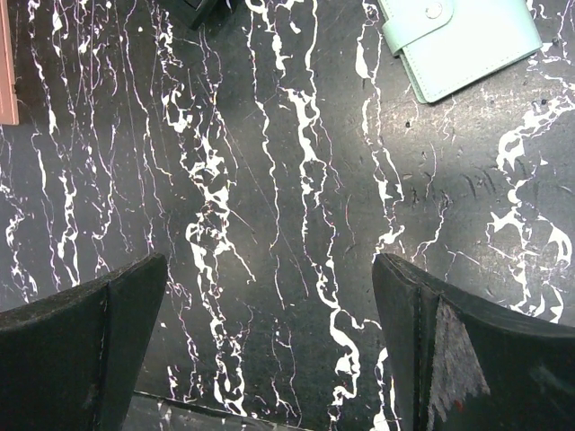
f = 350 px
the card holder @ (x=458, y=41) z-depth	22.9cm.
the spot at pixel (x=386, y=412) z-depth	31.6cm.
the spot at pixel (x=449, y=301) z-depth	8.9cm.
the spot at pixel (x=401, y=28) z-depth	24.0cm.
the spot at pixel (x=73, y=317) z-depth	8.1cm.
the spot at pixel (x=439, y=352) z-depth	8.8cm.
